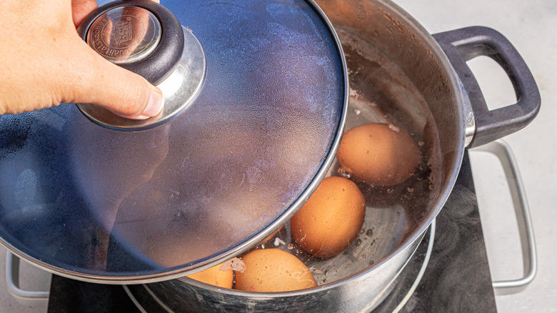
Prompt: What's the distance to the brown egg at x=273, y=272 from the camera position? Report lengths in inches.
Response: 14.3 inches

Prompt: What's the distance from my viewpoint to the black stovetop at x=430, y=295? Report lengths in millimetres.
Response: 393 millimetres

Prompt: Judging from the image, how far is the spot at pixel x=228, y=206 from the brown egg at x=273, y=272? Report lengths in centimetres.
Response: 10.9 centimetres

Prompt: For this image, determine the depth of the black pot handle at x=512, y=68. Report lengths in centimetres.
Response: 37.9 centimetres

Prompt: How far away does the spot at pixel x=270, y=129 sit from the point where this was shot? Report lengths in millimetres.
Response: 276 millimetres

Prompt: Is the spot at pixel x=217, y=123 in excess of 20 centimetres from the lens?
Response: yes

